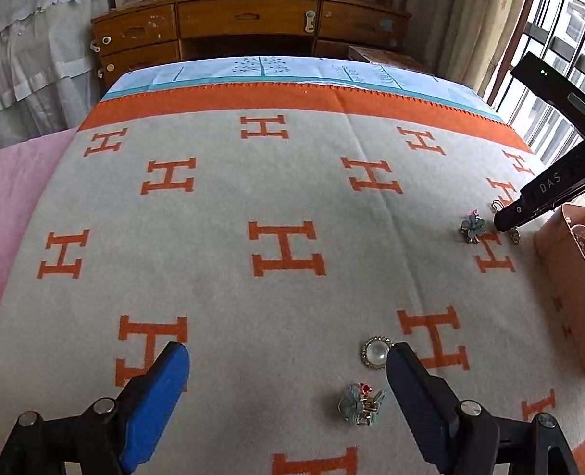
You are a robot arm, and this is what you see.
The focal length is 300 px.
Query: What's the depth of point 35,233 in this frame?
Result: 7 inches
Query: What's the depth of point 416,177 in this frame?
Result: 10 inches
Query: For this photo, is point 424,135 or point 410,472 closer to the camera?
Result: Point 410,472
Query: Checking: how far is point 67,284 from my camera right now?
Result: 6 inches
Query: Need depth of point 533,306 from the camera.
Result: 7 inches
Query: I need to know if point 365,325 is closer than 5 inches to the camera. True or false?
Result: False
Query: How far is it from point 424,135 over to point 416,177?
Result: 4 inches
